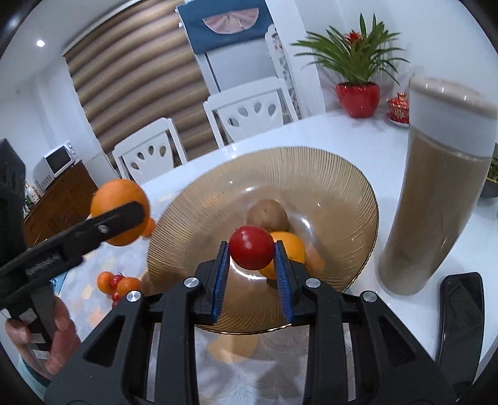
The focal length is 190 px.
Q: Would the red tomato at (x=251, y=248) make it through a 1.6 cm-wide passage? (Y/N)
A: N
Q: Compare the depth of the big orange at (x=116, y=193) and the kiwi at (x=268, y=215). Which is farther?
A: The kiwi
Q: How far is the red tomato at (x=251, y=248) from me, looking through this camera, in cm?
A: 10.8 cm
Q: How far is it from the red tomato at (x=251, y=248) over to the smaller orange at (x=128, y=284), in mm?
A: 226 mm
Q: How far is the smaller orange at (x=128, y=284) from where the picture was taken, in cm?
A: 21.6 cm
